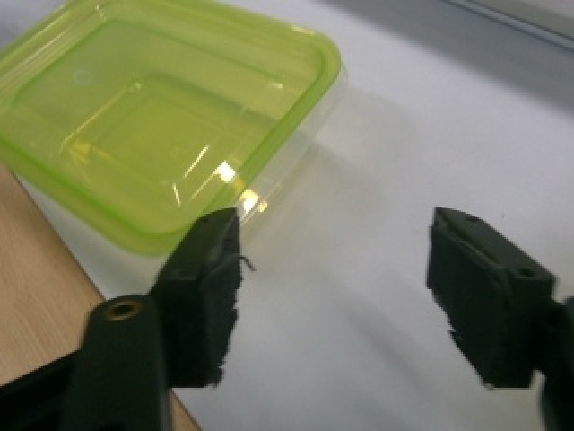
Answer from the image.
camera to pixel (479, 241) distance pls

Roughly 78 millimeters.

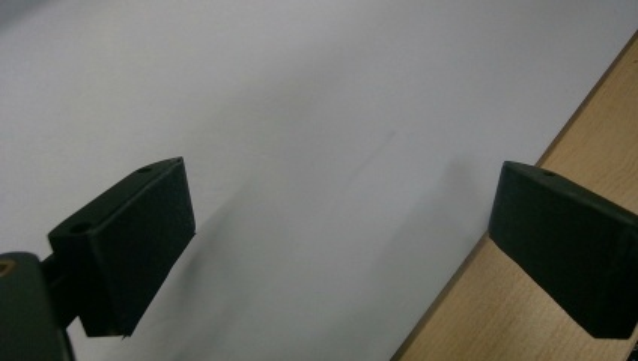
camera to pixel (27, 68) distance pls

Roughly 140 millimeters.

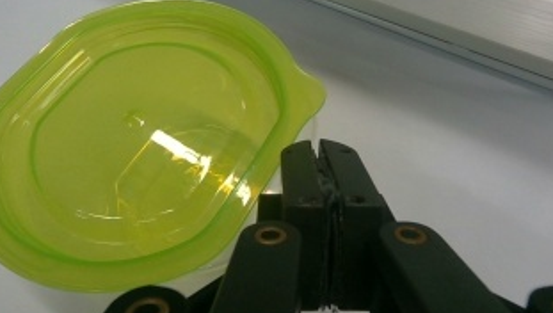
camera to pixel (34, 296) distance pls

Roughly 164 millimeters.

